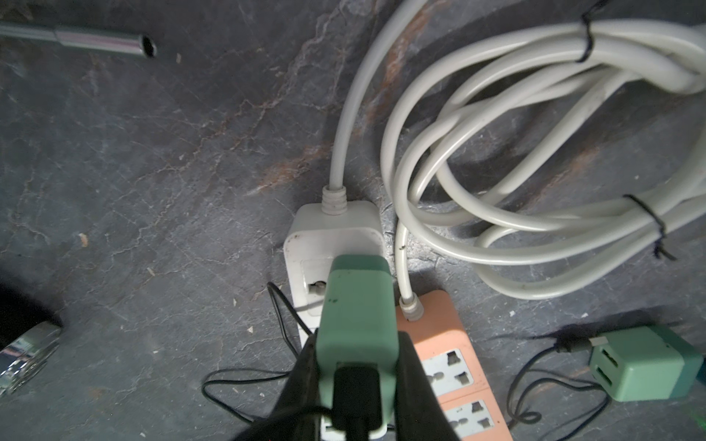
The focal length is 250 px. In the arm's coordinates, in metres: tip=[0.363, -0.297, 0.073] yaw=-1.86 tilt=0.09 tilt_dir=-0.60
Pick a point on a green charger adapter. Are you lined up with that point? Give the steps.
Green charger adapter: pixel (645, 365)
Where the gripper would land: (353, 259)
Gap right in the image ≈ 0.189 m
Gap up in the image ≈ -0.063 m
Image right, in the arm's axes = (cos(yaw), sin(yaw)) = (cos(-1.86), sin(-1.86)) = (-0.285, -0.958)
Image up, in the arm's axes = (-sin(yaw), cos(yaw)) = (0.958, -0.285)
Move = gap right × image right + gap up × image up = 0.189 × (-0.285, -0.958) + (-0.063) × (0.958, -0.285) = (-0.114, -0.163) m
Target = tip + move = (0.363, -0.297) + (-0.114, -0.163) = (0.249, -0.460) m
Length of the move = √((-0.114)² + (-0.163)²) = 0.199 m
Lined up (within 0.02 m)? 0.199 ≥ 0.02, so no
